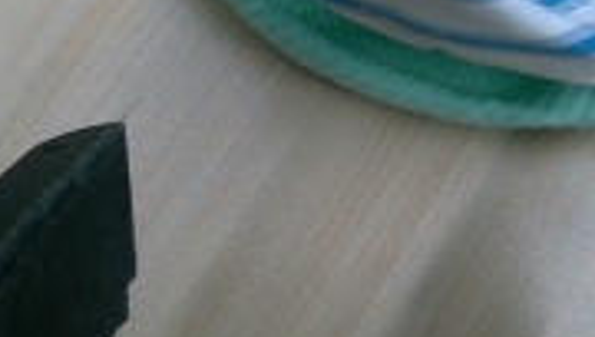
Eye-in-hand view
The estimated depth of the surface at x=345, y=206 from the camera is 13.4 centimetres.
The surface at x=547, y=180 lies at a distance from the surface at x=345, y=206 of about 3.9 centimetres.
In camera coordinates, the surface at x=209, y=209 has a depth of 13.4 centimetres.
